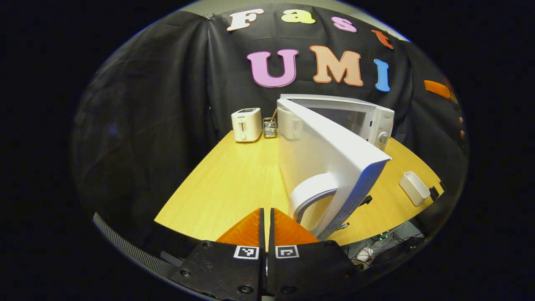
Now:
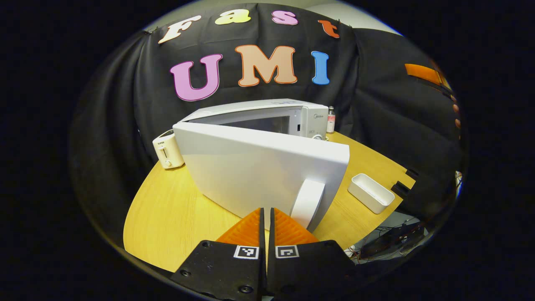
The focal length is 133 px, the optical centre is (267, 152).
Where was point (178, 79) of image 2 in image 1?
[255, 65]
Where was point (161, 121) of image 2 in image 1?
[235, 100]
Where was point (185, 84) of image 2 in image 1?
[263, 71]
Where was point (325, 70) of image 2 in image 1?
[386, 78]
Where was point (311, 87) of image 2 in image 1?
[374, 92]
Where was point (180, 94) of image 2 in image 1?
[257, 79]
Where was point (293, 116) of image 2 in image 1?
[368, 113]
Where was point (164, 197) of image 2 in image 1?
[238, 166]
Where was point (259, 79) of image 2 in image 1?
[331, 78]
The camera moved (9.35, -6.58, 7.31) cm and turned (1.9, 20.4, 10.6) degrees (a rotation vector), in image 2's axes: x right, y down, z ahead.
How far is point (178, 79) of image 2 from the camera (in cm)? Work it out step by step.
Same point in image 1: (255, 65)
Lens distortion: too large to triangulate
Depth by eye ~ 49.2 cm
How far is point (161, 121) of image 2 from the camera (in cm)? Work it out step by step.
Same point in image 1: (235, 100)
Lens distortion: too large to triangulate
Depth by eye ~ 55.9 cm
